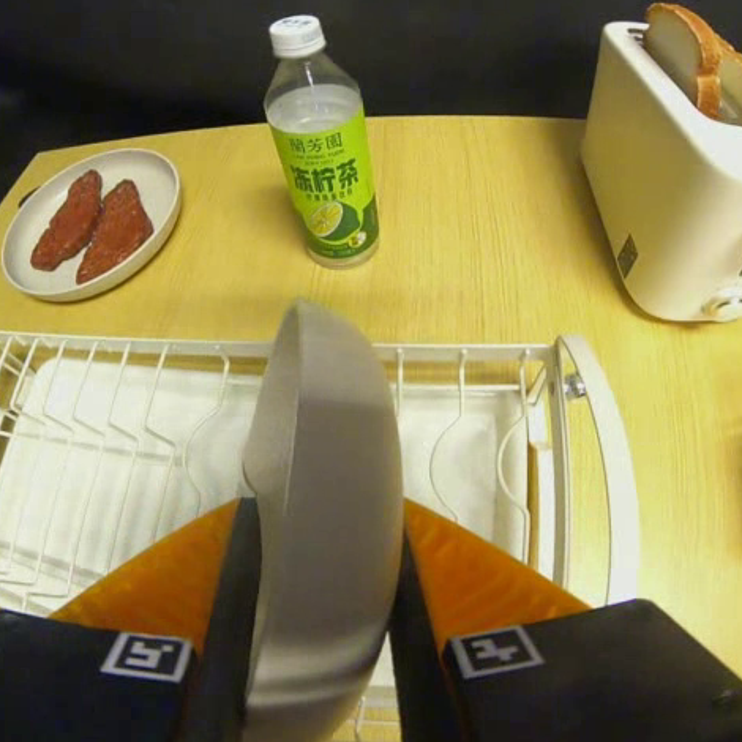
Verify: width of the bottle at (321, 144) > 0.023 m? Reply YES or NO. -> YES.
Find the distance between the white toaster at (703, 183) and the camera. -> Around 22.2 cm.
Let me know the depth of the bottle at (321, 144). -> Depth: 29.8 cm.
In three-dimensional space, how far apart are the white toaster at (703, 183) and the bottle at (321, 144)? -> Close to 22.6 cm.
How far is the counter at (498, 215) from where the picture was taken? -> 40.5 cm, roughly.
